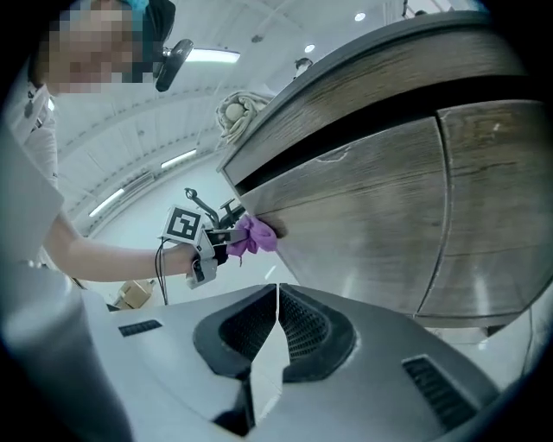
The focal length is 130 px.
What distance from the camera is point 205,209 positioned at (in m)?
1.918

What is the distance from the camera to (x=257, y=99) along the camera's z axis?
6.56 inches

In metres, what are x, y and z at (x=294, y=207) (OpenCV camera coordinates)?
(0.033, -0.026, 0.247)

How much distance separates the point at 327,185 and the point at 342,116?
9.3cm

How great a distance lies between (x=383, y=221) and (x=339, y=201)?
0.071 meters

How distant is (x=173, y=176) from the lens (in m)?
3.750

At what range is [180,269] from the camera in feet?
0.694

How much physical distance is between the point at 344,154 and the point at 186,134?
437.0cm

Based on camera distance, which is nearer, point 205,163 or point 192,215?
point 192,215

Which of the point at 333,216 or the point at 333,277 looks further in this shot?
the point at 333,277

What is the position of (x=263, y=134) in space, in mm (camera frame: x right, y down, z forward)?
(-20, -136, 182)

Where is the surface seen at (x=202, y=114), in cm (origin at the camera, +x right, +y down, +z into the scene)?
(-185.2, -267.1, 246.7)

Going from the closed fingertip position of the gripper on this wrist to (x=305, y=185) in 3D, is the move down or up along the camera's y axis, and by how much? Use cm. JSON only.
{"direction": "up", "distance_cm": 11.1}

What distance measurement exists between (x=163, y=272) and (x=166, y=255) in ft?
0.113

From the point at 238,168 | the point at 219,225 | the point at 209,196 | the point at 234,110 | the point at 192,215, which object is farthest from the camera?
the point at 209,196

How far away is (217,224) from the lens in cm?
190.3

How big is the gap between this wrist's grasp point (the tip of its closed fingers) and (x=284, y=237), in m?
0.224

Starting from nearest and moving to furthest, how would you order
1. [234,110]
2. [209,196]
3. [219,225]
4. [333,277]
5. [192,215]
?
[234,110] → [192,215] → [333,277] → [219,225] → [209,196]

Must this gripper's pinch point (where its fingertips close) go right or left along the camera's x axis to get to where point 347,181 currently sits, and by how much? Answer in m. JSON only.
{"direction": "right", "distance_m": 0.102}

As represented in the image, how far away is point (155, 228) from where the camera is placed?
3280 millimetres

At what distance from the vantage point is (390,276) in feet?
0.658

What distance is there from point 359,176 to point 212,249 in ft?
0.869

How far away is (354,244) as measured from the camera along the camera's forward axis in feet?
0.699

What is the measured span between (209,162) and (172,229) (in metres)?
5.468

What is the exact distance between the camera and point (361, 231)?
19.0cm

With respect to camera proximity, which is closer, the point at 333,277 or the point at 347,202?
the point at 347,202

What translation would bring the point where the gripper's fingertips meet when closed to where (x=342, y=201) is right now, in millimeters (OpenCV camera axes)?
(104, -82, 75)
